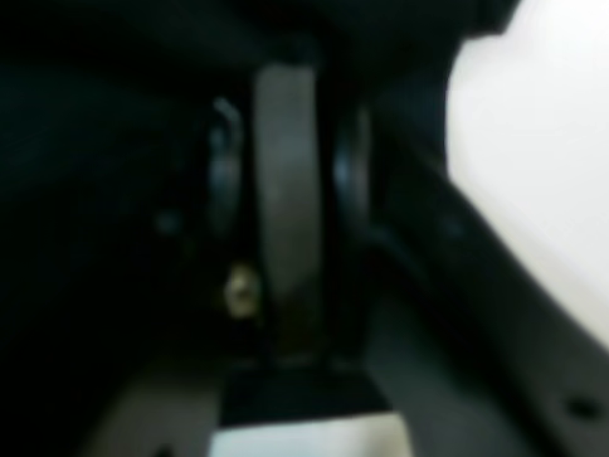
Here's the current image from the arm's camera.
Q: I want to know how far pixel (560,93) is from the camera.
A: about 0.126 m
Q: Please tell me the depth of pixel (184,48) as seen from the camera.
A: about 0.112 m
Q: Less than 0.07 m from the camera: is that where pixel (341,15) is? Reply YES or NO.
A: NO
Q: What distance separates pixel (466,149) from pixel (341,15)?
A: about 0.036 m
